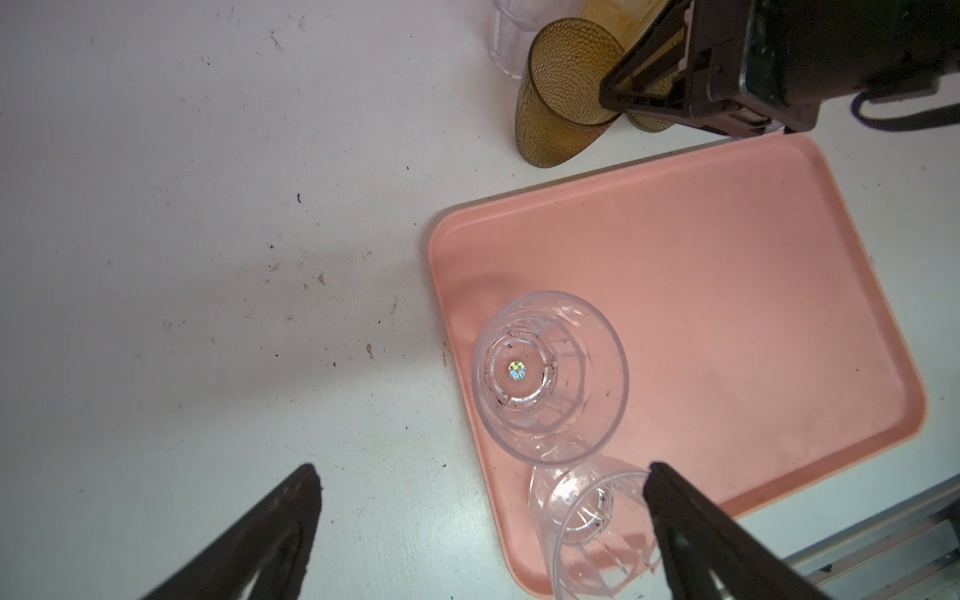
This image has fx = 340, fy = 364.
so is the dimpled olive-brown tumbler left of the tool tip or what No
What is the fingertip distance to the tray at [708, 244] in cm? 29.6 centimeters
Find the distance between the dimpled olive-brown tumbler and the camera. (Unit: cm) 23.2 centimeters
What's the image-vertical offset of the dimpled olive-brown tumbler from the gripper's line in the wrist camera in cm? 12.3 centimeters up
